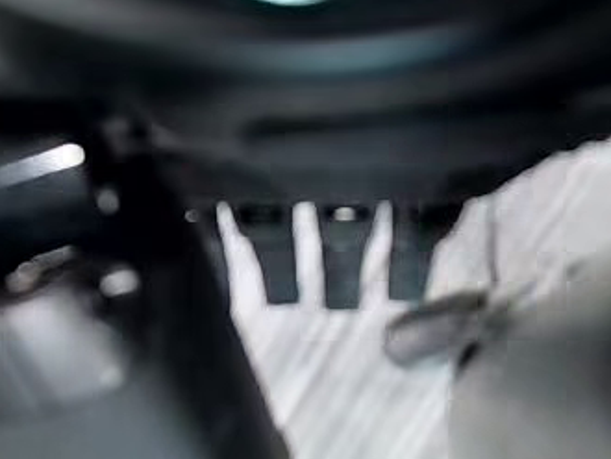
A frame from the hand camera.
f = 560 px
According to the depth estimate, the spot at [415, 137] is 64 mm from the camera.
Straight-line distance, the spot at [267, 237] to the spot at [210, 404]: 70 mm.
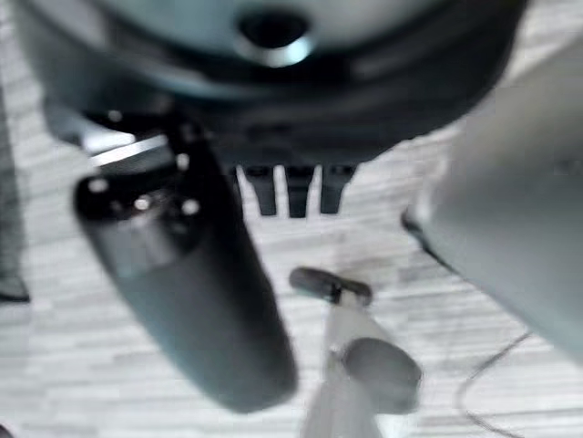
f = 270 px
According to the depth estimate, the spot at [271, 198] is 149 mm from the camera.
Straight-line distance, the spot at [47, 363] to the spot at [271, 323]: 1145 mm.
